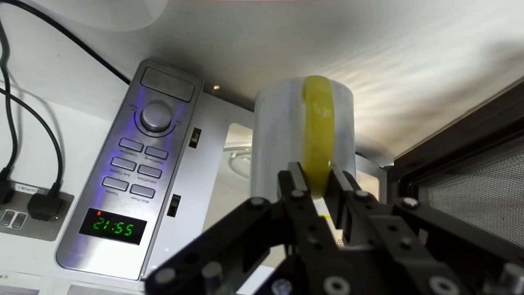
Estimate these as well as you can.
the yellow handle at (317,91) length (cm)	7
